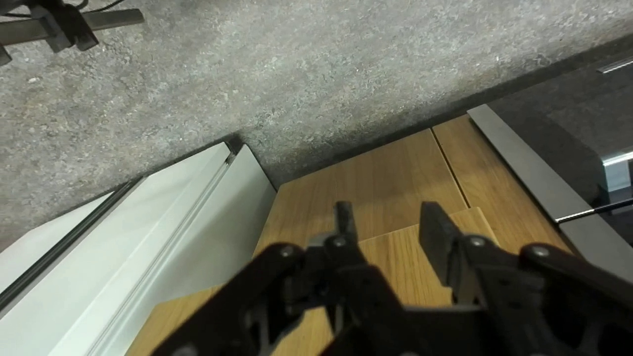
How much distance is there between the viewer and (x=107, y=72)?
3.525 feet

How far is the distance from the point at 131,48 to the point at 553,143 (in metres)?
1.066

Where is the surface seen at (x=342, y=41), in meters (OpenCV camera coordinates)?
(0.066, -0.367, 0.972)

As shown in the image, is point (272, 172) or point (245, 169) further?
point (272, 172)

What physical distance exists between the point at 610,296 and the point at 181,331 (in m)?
0.111

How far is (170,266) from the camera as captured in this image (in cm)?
67.4

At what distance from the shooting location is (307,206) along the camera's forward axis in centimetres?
88.3

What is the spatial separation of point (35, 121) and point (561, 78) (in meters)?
1.497

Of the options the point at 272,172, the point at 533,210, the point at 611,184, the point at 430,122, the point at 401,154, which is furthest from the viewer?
the point at 272,172

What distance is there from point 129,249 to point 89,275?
0.072 meters

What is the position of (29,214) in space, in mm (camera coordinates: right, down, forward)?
(-1099, 139, 1384)

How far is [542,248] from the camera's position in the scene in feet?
0.397

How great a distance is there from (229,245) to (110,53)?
2.196ft

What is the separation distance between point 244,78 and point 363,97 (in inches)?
13.67

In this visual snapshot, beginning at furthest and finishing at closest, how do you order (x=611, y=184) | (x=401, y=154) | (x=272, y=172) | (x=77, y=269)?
(x=272, y=172) > (x=401, y=154) > (x=77, y=269) > (x=611, y=184)

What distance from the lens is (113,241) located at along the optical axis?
0.698m

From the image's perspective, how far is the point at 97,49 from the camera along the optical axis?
1.043 m

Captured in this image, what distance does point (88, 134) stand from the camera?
118.3cm

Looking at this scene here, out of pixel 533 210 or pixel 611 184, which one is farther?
pixel 533 210

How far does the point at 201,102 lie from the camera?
1.095 metres

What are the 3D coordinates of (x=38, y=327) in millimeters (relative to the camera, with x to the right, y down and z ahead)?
(-398, 212, 518)

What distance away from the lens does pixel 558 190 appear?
51.8cm

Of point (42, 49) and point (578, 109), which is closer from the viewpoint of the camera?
point (578, 109)
